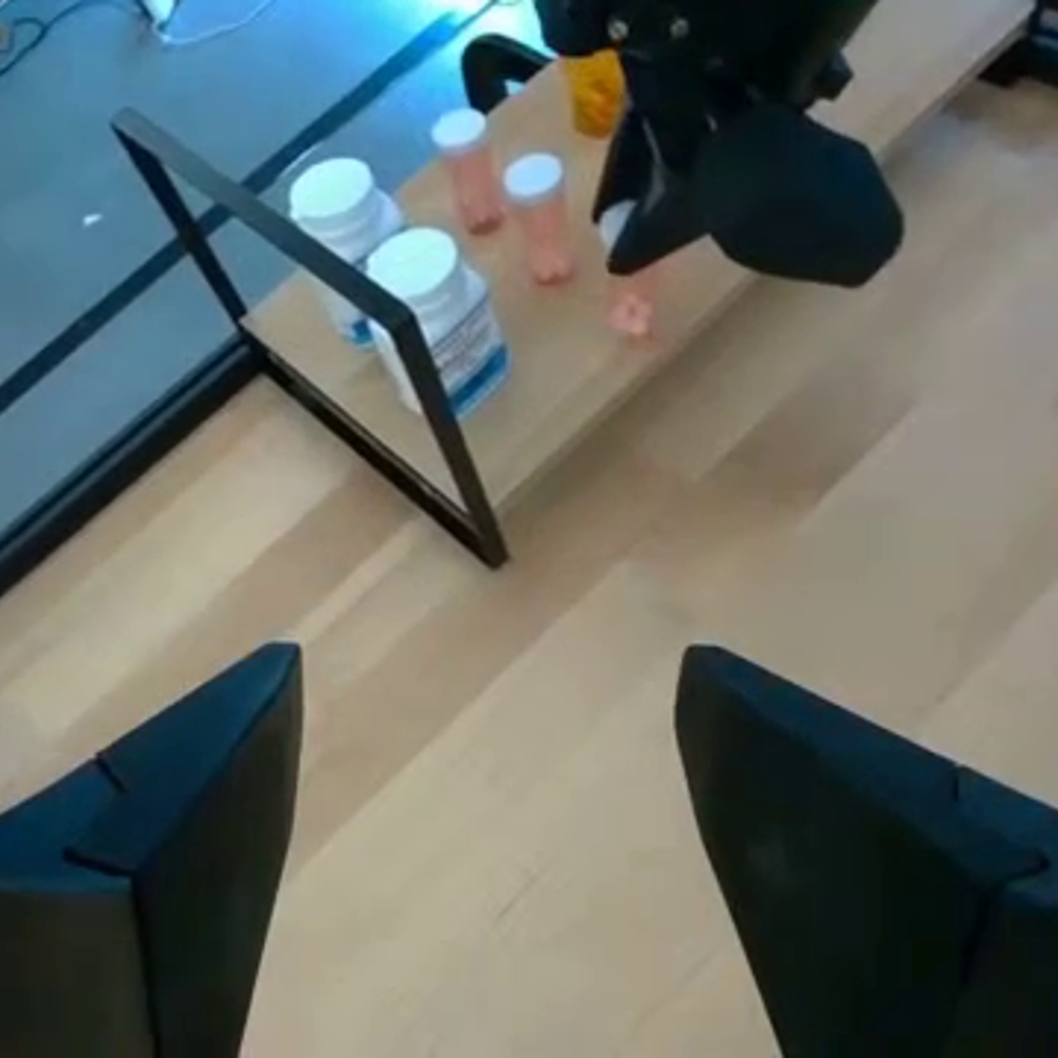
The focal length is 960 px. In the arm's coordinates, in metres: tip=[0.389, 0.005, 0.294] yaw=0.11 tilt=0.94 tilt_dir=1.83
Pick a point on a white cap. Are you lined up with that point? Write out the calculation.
White cap: pixel (533, 174)
Going straight down, the gripper lands at: (596, 1019)
Offset right in the image ≈ 0.013 m, after correcting for the viewing angle (in raw pixels, the point is left of the landing spot)
Offset up in the image ≈ 0.332 m
Image right, in the arm's axes = (cos(yaw), sin(yaw)) = (cos(0.11), sin(0.11)) = (0.994, 0.110)
Image up, in the arm's axes = (-sin(yaw), cos(yaw)) = (-0.110, 0.994)
Move = offset right · image right + offset up · image up = 0.013 · (0.994, 0.110) + 0.332 · (-0.110, 0.994) = (-0.024, 0.331) m
New position = tip + move = (0.389, 0.005) + (-0.024, 0.331) = (0.365, 0.336) m
Distance to move = √((-0.024)² + 0.331²) = 0.332 m
Lined up (within 0.02 m)? 0.332 ≥ 0.02, so no
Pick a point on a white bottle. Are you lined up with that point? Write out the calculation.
White bottle: pixel (415, 265)
Going straight down, the gripper lands at: (596, 1019)
Offset right in the image ≈ -0.039 m
Offset up in the image ≈ 0.267 m
Image right, in the arm's axes = (cos(yaw), sin(yaw)) = (cos(0.11), sin(0.11)) = (0.994, 0.110)
Image up, in the arm's axes = (-sin(yaw), cos(yaw)) = (-0.110, 0.994)
Move = offset right · image right + offset up · image up = -0.039 · (0.994, 0.110) + 0.267 · (-0.110, 0.994) = (-0.068, 0.261) m
New position = tip + move = (0.389, 0.005) + (-0.068, 0.261) = (0.321, 0.266) m
Distance to move = √((-0.068)² + 0.261²) = 0.270 m
Lined up (within 0.02 m)? 0.270 ≥ 0.02, so no
